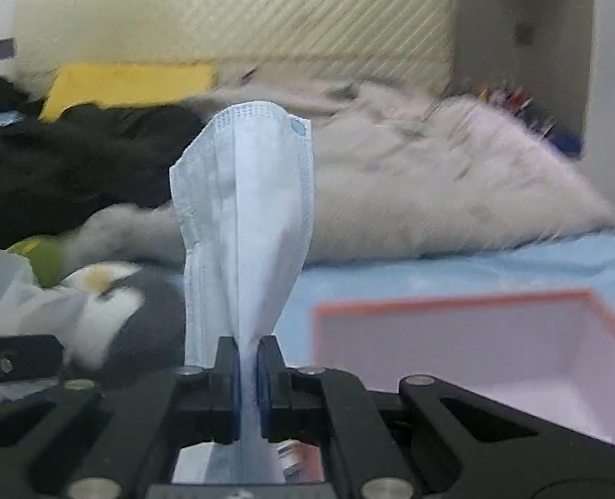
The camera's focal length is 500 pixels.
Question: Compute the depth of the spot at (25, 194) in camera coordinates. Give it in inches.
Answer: 25.1 in from the camera.

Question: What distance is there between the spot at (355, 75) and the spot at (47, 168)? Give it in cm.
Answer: Somewhere around 149.1 cm.

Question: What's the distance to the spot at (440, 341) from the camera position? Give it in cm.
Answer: Roughly 49.4 cm from the viewpoint.

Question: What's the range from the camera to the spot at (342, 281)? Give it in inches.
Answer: I'd say 28.1 in.

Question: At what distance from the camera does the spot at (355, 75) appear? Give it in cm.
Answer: It's roughly 192.1 cm from the lens.

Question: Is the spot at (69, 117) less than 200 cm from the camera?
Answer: Yes

